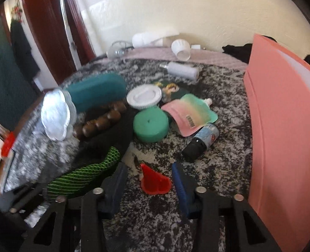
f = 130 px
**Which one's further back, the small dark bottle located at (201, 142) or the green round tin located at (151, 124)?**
The green round tin lies farther out.

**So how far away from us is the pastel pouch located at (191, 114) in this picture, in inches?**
Roughly 7.6 in from the viewpoint.

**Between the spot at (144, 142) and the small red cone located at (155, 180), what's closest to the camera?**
It's the small red cone located at (155, 180).

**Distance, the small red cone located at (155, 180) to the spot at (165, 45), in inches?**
About 19.7 in apart.

